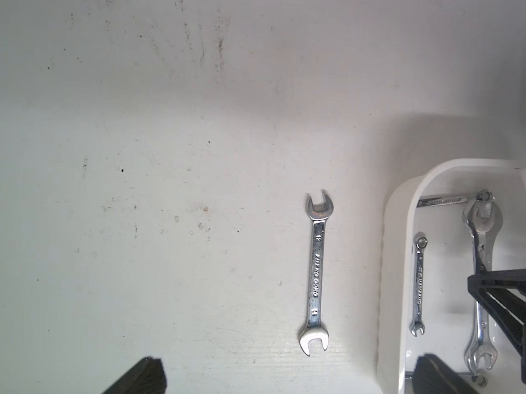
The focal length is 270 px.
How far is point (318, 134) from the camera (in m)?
0.269
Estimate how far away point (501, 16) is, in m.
0.289
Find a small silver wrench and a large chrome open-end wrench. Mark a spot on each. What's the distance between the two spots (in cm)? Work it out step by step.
Small silver wrench: pixel (416, 327), depth ≈ 29.1 cm
Large chrome open-end wrench: pixel (313, 331), depth ≈ 27.5 cm
Gap in the image plane ≈ 11.1 cm
Depth gap = 29.1 - 27.5 = 1.6 cm
Total distance = √(gap in the image plane² + depth gap²) = √(11.1² + 1.6²) = 11.2 cm
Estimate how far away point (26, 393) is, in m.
0.245
